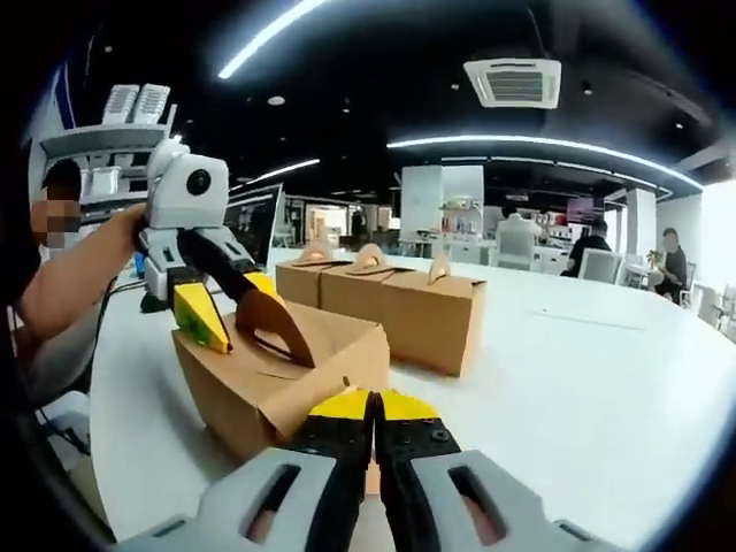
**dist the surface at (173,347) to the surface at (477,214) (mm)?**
3999 mm

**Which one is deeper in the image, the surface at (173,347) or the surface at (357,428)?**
the surface at (173,347)

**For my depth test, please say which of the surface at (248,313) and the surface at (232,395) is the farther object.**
the surface at (248,313)

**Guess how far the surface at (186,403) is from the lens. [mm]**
141 mm

